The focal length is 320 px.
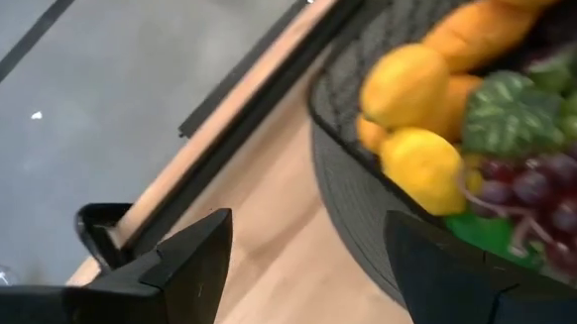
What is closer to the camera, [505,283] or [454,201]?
[505,283]

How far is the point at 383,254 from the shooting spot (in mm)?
284

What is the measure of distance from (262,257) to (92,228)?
156 millimetres

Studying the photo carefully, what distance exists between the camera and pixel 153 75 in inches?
50.24

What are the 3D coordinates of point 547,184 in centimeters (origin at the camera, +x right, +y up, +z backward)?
(13.1, -1.2, -16.1)

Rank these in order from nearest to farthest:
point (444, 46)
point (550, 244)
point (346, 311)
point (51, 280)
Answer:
point (550, 244) < point (444, 46) < point (346, 311) < point (51, 280)

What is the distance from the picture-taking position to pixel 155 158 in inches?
48.23

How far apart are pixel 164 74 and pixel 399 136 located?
4.062 feet

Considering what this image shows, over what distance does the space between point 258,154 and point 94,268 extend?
7.47 inches

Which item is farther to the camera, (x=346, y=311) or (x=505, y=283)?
(x=346, y=311)

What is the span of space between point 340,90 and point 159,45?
1.205 m

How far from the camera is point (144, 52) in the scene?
1298 millimetres

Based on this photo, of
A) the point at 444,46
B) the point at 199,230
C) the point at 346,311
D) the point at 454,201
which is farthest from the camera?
the point at 346,311

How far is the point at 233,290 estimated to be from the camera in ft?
0.965

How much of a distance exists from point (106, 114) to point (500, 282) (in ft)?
4.780

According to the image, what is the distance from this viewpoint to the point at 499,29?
244mm

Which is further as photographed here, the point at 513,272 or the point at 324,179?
the point at 324,179

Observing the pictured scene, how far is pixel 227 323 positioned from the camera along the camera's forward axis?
290mm

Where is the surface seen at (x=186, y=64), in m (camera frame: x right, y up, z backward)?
(-0.400, 0.381, -1.264)

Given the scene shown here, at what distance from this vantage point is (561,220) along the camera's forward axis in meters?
0.156

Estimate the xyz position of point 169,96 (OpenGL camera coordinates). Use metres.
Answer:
(-0.467, 0.255, -1.254)

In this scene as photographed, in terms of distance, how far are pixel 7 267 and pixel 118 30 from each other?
104.9 centimetres

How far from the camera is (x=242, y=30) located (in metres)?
1.252
